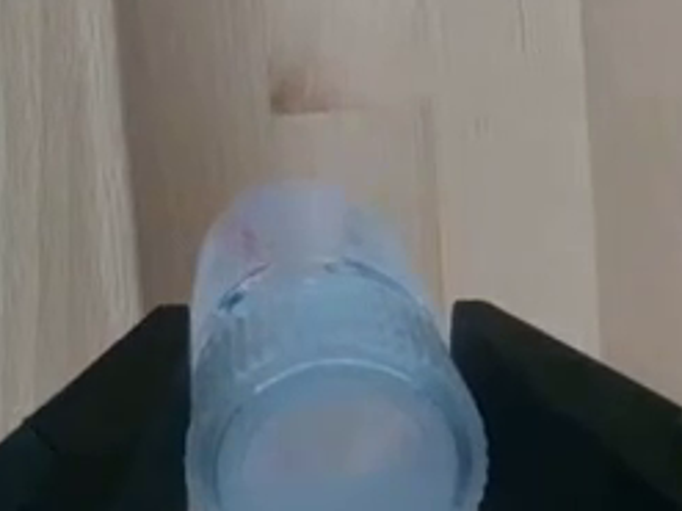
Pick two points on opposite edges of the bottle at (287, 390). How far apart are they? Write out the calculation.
Physical span ≈ 2.7 cm
Edge pixels: (191, 390), (465, 390)
Span in pixels = 465 − 191 = 274 px
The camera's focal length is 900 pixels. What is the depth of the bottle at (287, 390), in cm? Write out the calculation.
Depth = focal length × physical span / span in pixels = 900 × 2.7 / 274 = 8.9 cm
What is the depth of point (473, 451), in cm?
8.7
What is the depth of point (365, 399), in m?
0.085
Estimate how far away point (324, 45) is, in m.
0.268
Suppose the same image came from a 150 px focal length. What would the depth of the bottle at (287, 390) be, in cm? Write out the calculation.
Depth = focal length × physical span / span in pixels = 150 × 2.7 / 274 = 1.5 cm
